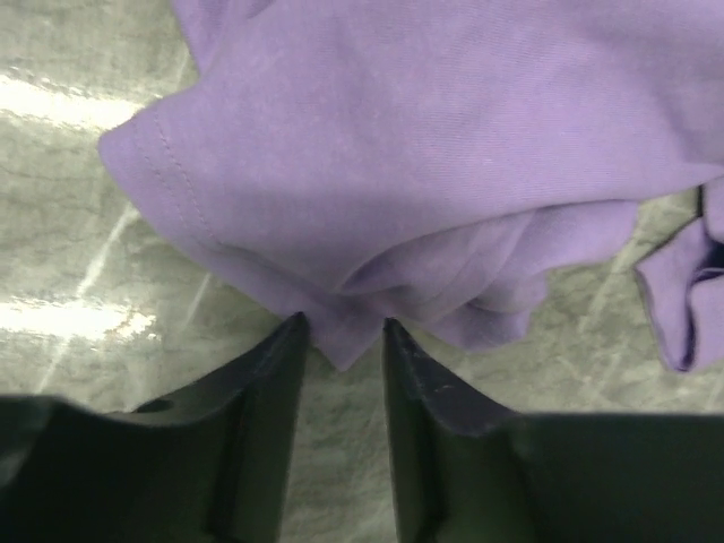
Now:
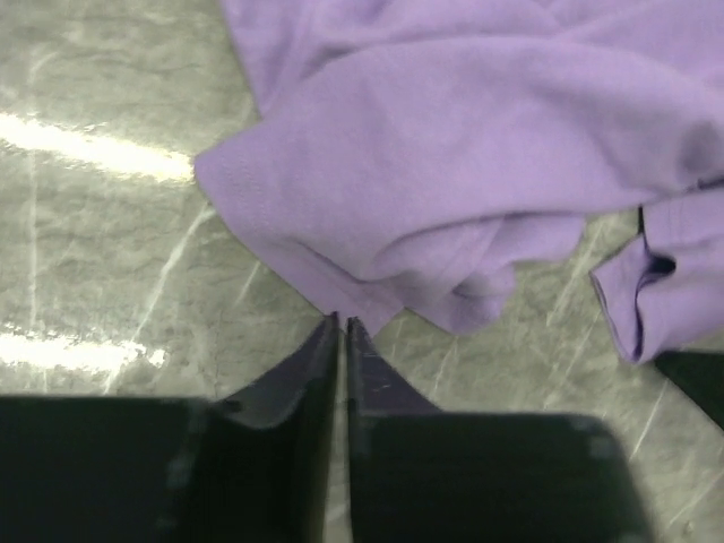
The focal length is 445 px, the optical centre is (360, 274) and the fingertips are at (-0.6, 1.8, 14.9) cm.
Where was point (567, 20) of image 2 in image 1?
out of view
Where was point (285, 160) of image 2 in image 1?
[224, 136]
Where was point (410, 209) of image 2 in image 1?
[402, 209]
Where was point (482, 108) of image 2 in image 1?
[509, 56]
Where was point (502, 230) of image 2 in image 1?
[532, 226]
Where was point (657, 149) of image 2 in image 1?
out of view
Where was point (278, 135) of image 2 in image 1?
[213, 100]
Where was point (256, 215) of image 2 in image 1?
[188, 215]
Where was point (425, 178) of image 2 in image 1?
[425, 162]
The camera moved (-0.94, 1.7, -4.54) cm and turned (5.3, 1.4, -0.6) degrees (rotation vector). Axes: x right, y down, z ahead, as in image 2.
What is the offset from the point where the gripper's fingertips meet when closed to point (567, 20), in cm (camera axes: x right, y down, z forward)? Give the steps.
Match in image 1: out of view, so can't triangulate
Estimated depth ≈ 20.6 cm
Right of the camera ≈ 9.7 cm
Down from the camera ≈ -11.9 cm
From the fingertips = (right, down, depth) − fingertips = (9.7, -11.9, 20.6) − (-0.6, 1.8, 14.9) = (10.3, -13.7, 5.7) cm
Between the fingers? no
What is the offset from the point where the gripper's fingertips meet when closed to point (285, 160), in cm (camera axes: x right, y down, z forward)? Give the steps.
Match in image 1: (224, 136)
Lens distortion: small
Corrected for the turn = (224, 136) rotated by (-5.3, -1.4, 0.6) degrees = (217, 178)
Parallax in x = 217 − 285 = -68 px
Pixels from centre = 217 − 360 = -143 px
Depth = (focal length × move right − pixels from centre × move ahead) / parallax = (445 × (-0.94) − (-143) × (-4.54)) / (-68) = (-418.3 − 649.22) / (-68) = -1067.52 / (-68) = 15.7 cm
Right of the camera = (x − centre x) × depth / focal length = (285 − 360) × 15.7 / 445 = -2.6 cm
Down from the camera = (y − centre y) × depth / focal length = (160 − 274) × 15.7 / 445 = -4.0 cm
From the fingertips = (right, down, depth) − fingertips = (-2.6, -4.0, 15.7) − (-0.6, 1.8, 14.9) = (-2.0, -5.8, 0.8) cm
Between the fingers? no
